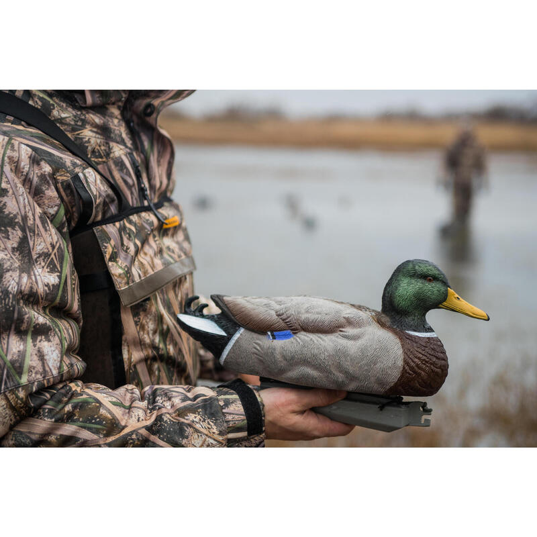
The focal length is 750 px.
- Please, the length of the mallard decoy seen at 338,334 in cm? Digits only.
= 38.0
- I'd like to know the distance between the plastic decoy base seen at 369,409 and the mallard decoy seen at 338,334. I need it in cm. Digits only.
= 11.2
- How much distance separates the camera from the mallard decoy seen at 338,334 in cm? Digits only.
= 95.8
